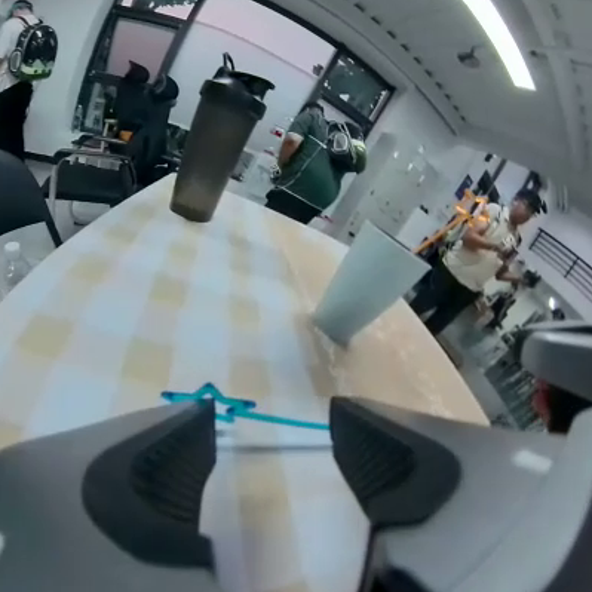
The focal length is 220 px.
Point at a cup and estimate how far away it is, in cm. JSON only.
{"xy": [377, 272], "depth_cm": 18.9}
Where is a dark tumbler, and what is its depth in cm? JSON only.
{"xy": [229, 112], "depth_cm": 23.1}
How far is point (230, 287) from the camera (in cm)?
23.1
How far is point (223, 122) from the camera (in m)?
0.239
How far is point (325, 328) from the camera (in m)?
0.241
